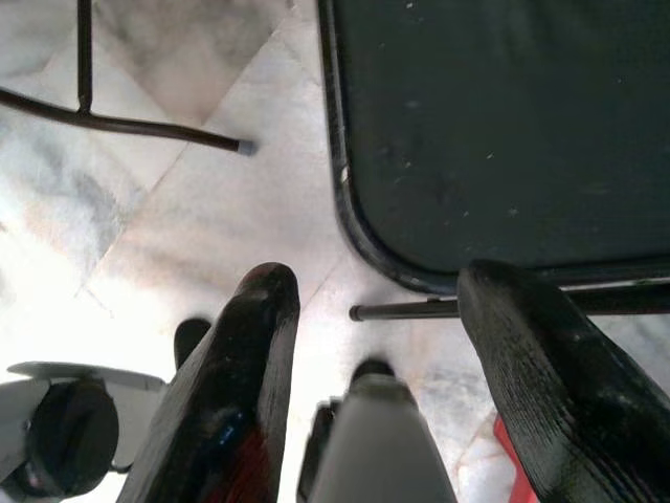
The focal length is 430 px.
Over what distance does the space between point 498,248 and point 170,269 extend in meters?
0.570

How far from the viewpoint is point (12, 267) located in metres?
0.710

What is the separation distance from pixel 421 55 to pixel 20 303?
2.492 ft

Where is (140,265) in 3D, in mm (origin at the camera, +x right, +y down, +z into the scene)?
(-321, 30, 691)

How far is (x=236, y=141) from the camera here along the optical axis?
26.10 inches

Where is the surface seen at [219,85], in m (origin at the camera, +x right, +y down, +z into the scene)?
(-0.199, -0.275, 0.716)

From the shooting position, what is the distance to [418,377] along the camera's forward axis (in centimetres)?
63.9

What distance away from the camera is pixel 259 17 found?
724 millimetres

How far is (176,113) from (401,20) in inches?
21.83

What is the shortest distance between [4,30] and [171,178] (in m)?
0.429

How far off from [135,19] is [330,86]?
0.662 m

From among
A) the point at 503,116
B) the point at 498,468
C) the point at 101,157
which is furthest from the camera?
the point at 101,157

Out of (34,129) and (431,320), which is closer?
(431,320)

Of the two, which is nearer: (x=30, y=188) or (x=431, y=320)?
(x=431, y=320)

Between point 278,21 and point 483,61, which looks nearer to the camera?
point 483,61

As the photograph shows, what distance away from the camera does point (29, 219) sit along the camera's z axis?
717 mm

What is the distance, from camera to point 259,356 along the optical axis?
0.208ft

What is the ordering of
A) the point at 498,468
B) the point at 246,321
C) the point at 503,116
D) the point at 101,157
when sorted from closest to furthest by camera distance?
1. the point at 246,321
2. the point at 503,116
3. the point at 498,468
4. the point at 101,157

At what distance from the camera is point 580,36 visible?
256 mm

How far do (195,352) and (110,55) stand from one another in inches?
33.39

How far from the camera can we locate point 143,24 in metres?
0.740

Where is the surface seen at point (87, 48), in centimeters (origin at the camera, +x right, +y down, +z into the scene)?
(-35.0, -27.9, 59.0)

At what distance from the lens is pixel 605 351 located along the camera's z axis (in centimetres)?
6.2
